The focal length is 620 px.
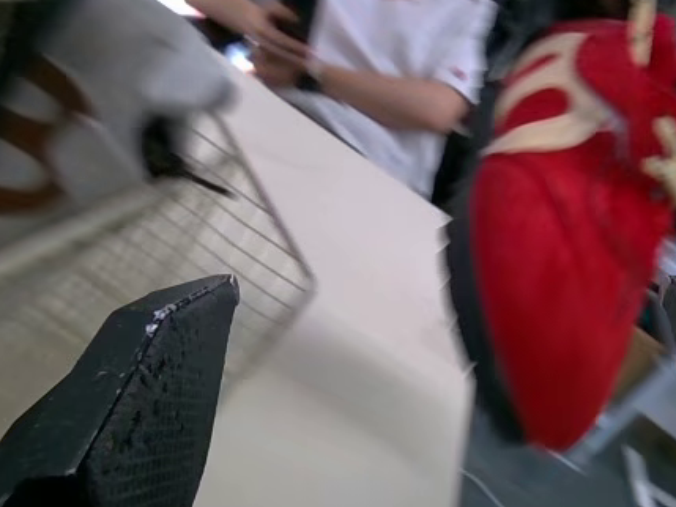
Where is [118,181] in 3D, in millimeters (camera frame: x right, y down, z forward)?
(-77, -26, 228)

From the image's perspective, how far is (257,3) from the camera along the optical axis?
1077 mm

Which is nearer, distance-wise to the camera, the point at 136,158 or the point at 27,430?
the point at 27,430

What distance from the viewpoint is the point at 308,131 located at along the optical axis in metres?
0.767

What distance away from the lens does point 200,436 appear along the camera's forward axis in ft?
0.285

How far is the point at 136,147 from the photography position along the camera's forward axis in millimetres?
224

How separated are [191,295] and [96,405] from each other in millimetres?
24

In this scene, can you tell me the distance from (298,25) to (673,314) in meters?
0.955

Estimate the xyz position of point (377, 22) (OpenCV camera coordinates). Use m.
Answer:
(0.071, -0.410, 1.099)

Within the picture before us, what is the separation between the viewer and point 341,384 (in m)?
0.430

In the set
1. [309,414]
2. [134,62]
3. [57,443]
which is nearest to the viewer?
[57,443]

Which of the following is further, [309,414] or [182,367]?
[309,414]

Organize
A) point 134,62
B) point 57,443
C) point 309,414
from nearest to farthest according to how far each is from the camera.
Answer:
1. point 57,443
2. point 134,62
3. point 309,414

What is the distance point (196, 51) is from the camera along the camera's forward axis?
0.228 meters

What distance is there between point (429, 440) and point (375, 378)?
58 millimetres

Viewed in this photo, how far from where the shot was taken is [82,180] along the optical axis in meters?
0.226

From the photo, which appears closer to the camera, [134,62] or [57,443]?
[57,443]

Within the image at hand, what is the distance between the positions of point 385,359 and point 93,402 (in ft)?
1.395

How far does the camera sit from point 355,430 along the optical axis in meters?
0.404

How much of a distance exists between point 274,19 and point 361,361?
0.681 metres

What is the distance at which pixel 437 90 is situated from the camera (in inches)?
42.83

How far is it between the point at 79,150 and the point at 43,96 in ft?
0.068

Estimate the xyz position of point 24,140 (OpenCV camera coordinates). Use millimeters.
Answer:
(-107, -39, 222)
